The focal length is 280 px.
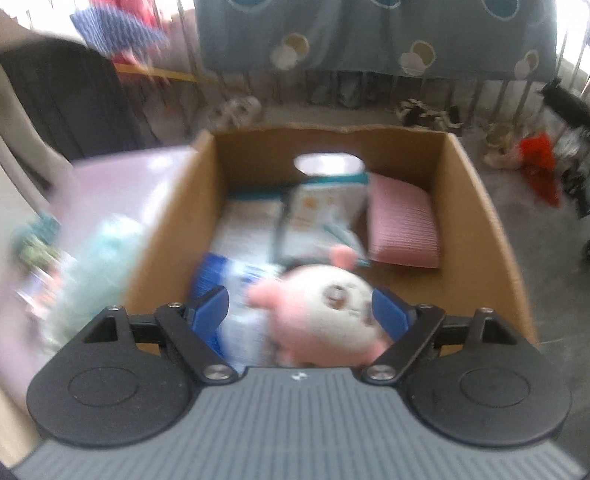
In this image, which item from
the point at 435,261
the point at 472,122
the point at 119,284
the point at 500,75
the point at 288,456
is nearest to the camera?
the point at 288,456

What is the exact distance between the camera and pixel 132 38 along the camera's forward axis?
1.997ft

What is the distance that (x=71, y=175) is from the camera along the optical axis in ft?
1.759

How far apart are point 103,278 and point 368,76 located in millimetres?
1286

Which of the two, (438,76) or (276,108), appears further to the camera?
(276,108)

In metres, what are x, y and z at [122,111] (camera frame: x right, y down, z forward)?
(-0.616, -0.454, 0.762)

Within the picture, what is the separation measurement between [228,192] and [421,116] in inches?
42.23

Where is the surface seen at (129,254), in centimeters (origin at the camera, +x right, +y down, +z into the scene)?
(-17.3, 1.6, 25.2)

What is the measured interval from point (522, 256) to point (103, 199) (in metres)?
1.317

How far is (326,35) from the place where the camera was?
0.927 meters

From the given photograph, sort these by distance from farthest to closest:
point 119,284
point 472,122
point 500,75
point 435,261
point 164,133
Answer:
1. point 164,133
2. point 472,122
3. point 500,75
4. point 435,261
5. point 119,284

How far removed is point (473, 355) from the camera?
59mm

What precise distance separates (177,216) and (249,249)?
0.092 m

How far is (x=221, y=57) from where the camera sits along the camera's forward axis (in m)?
1.067

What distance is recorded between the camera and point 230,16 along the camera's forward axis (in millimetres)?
896

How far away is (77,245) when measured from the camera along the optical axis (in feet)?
1.279

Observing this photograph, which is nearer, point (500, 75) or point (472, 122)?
point (500, 75)

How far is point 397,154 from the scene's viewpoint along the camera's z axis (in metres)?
0.309

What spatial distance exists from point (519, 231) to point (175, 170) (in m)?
1.219

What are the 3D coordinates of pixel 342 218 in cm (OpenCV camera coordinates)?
(5.7, -2.6, 32.5)

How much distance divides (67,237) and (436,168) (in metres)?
0.646

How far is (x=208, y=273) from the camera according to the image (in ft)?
0.875

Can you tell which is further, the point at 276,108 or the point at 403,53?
the point at 276,108
